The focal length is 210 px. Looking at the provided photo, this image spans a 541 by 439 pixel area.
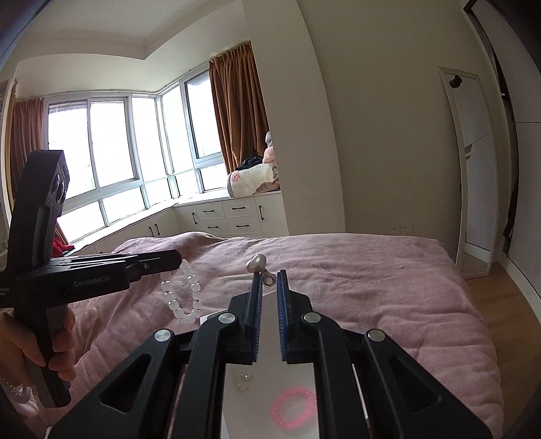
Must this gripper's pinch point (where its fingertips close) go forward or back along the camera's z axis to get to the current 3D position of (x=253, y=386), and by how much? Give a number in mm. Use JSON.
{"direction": "forward", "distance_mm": 140}

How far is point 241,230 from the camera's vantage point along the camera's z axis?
1.90 metres

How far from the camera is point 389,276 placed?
0.44 m

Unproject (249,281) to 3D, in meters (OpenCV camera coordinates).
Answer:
(-0.062, 0.163, 0.578)

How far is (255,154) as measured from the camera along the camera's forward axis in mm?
2049

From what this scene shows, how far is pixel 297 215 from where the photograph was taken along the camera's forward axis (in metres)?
1.29

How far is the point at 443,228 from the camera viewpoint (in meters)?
1.01

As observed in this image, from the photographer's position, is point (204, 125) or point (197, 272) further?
point (204, 125)

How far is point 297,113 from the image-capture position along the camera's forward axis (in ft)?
3.48

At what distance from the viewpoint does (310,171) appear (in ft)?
3.80

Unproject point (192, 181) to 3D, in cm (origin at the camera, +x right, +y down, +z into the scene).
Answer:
(-108.7, -60.2, 272.3)

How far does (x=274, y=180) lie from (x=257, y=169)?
0.543 feet

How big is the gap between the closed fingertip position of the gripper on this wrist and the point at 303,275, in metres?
0.43

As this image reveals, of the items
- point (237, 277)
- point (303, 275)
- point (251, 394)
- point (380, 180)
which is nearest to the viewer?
point (251, 394)

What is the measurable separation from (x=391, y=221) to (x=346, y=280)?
0.88 m

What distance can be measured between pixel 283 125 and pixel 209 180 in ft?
5.71

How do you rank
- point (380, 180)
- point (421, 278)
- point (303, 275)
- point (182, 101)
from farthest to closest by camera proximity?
point (182, 101)
point (380, 180)
point (303, 275)
point (421, 278)

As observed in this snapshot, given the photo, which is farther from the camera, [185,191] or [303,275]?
[185,191]

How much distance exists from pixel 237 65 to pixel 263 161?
49.14 inches

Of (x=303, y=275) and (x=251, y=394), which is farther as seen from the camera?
(x=303, y=275)

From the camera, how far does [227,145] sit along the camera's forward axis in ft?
7.01

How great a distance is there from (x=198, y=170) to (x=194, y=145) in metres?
0.35

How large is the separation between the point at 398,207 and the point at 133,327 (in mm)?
1385

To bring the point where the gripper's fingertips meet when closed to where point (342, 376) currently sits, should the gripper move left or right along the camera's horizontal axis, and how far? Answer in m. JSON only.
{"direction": "right", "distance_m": 0.020}

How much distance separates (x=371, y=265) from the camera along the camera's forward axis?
0.51m

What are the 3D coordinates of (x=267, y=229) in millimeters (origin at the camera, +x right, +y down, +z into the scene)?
(-29, 37, 1781)

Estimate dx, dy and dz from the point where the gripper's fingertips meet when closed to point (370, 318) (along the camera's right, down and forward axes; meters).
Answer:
(0.197, 0.149, 0.218)
